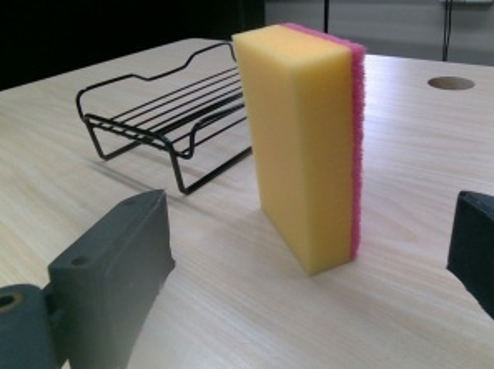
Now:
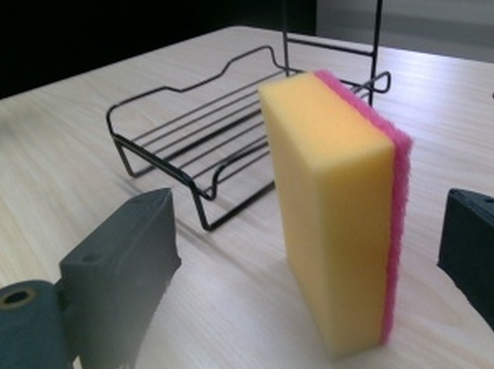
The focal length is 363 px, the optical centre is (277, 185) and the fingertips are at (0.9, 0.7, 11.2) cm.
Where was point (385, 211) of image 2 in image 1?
[348, 114]
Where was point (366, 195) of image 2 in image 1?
[333, 94]
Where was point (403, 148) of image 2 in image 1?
[358, 55]
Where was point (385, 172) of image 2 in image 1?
[345, 75]
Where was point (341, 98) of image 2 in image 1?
[305, 33]
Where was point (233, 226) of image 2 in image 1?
[208, 189]
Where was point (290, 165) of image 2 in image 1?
[266, 86]
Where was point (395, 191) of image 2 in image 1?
[354, 95]
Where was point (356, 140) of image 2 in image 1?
[322, 49]
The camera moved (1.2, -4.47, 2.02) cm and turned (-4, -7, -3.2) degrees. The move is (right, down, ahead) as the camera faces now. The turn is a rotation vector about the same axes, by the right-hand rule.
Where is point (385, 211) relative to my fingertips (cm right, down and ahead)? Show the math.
In image 1: (348, 114)
Lens distortion: small
With the camera's turn undone = (348, 114) rotated by (4, 7, 3.2) degrees = (402, 90)
Shift in y = 90 - 211 = -121 px
Pixels from centre = 90 - 185 = -95 px
Depth = (focal length * move down - pixels from centre * move ahead) / shift = (363 * (-4.47) - (-95) * 2.02) / (-121) = (-1622.61 - (-191.9)) / (-121) = -1430.71 / (-121) = 11.8 cm
Right of the camera = (x - centre x) * depth / focal length = (385 - 277) * 11.8 / 363 = 3.5 cm
Down from the camera = (y - centre y) * depth / focal length = (211 - 185) * 11.8 / 363 = 0.8 cm
Offset = (right, down, depth) - fingertips = (3.5, 0.8, 11.8) - (0.9, 0.7, 11.2) = (2.6, 0.1, 0.6) cm
Is that point where the fingertips would close? maybe
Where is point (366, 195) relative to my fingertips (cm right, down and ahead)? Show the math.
In image 1: (333, 94)
Lens distortion: small
With the camera's turn undone = (333, 94) rotated by (4, 7, 3.2) degrees = (387, 68)
Shift in y = 68 - 195 = -127 px
Pixels from centre = 68 - 185 = -117 px
Depth = (focal length * move down - pixels from centre * move ahead) / shift = (363 * (-4.47) - (-117) * 2.02) / (-127) = (-1622.61 - (-236.34)) / (-127) = -1386.27 / (-127) = 10.9 cm
Right of the camera = (x - centre x) * depth / focal length = (366 - 277) * 10.9 / 363 = 2.7 cm
Down from the camera = (y - centre y) * depth / focal length = (195 - 185) * 10.9 / 363 = 0.3 cm
Offset = (right, down, depth) - fingertips = (2.7, 0.3, 10.9) - (0.9, 0.7, 11.2) = (1.8, -0.4, -0.3) cm
Is that point where the fingertips would close? yes
